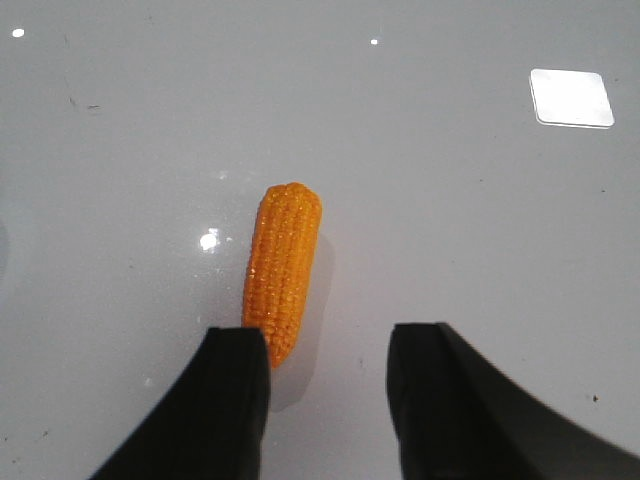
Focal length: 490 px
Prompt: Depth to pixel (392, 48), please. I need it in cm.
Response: 50.5 cm

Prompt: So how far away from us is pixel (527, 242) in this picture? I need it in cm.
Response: 38.2 cm

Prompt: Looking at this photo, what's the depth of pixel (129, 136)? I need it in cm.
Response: 43.7 cm

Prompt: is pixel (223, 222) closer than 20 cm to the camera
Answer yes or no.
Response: No

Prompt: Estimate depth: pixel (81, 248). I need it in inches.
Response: 14.7 in

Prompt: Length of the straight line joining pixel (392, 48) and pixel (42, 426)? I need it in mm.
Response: 440 mm

